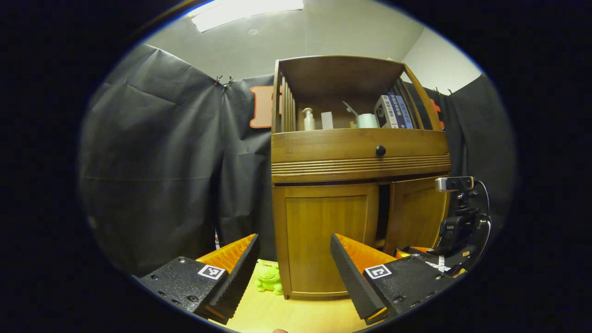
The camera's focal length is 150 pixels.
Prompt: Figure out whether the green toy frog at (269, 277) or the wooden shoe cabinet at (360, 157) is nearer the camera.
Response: wooden shoe cabinet

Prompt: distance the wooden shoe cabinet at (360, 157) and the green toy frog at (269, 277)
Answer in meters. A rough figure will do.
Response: 0.60

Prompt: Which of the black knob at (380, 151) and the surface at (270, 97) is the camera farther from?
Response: surface at (270, 97)

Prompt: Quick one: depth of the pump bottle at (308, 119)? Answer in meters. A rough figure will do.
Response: 0.60

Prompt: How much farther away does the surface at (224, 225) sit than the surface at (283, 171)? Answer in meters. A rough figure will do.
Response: 0.27

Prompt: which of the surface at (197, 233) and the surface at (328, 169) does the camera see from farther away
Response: surface at (197, 233)

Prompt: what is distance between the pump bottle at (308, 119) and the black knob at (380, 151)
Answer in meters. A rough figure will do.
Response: 0.38

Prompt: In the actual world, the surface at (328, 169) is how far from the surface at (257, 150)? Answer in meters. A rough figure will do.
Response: 0.51

